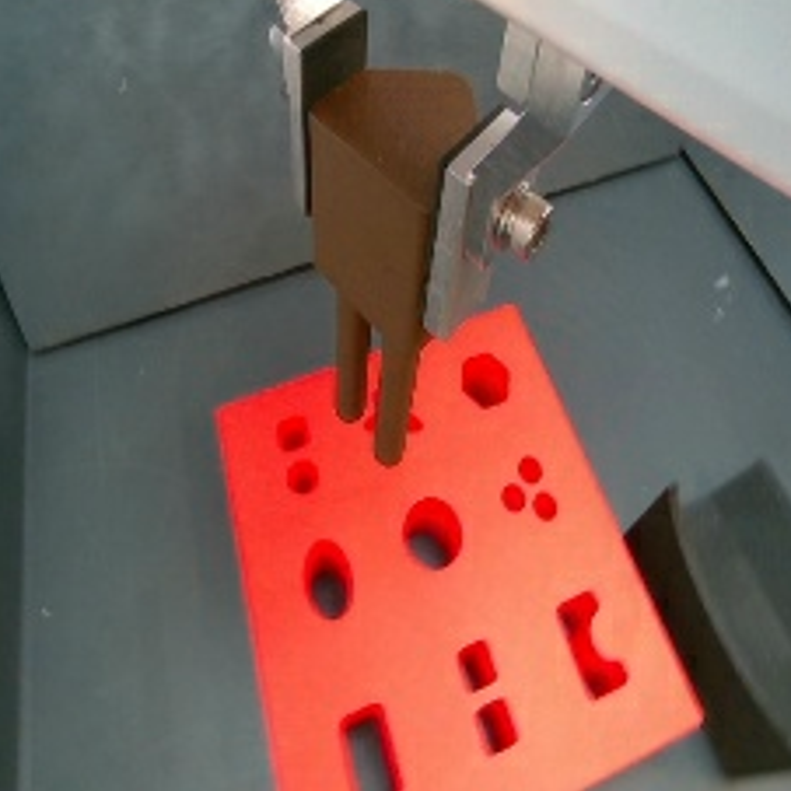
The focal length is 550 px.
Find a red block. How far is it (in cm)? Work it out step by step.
Position in the image: (533, 652)
Endpoints: (256, 648), (613, 524)
Size in the image = √((613 - 256)² + (648 - 524)²) = 378 px
True size ≈ 22.6 cm
Depth = focal length × true size / size in the image = 550 × 22.6 / 378 = 32.9 cm
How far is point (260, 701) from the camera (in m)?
0.34
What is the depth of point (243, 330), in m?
0.46
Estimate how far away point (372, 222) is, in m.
0.13
